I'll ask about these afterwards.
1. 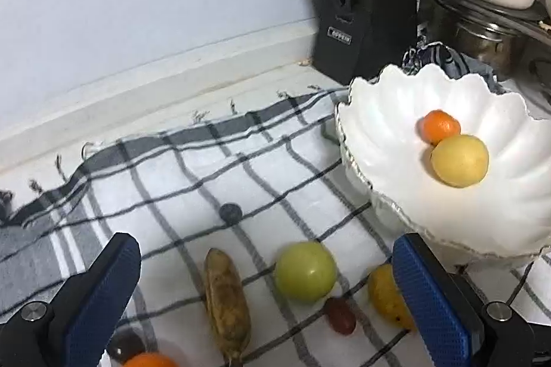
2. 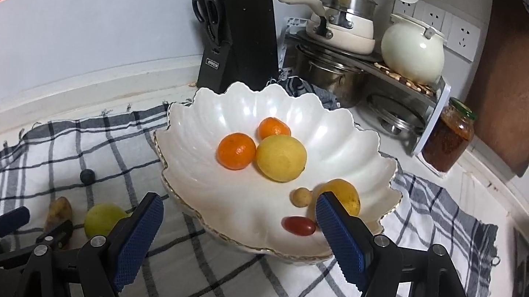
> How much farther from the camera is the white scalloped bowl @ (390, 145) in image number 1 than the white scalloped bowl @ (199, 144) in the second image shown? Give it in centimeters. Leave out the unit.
11.3
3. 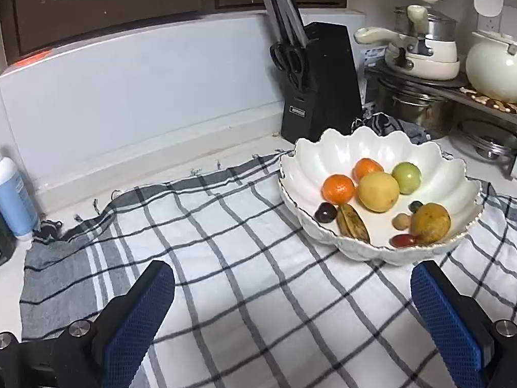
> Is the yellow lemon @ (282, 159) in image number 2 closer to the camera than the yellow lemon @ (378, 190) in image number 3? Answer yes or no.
Yes.
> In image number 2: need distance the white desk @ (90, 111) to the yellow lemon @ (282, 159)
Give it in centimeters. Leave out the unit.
35.0
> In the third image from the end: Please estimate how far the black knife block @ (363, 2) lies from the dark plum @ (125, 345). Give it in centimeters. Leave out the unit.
45.3
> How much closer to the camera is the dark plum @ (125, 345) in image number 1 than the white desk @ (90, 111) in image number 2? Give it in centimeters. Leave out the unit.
13.7
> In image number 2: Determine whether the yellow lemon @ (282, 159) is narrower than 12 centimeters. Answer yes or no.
Yes.
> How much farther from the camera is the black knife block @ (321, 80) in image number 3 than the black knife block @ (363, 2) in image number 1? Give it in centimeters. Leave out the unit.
9.6
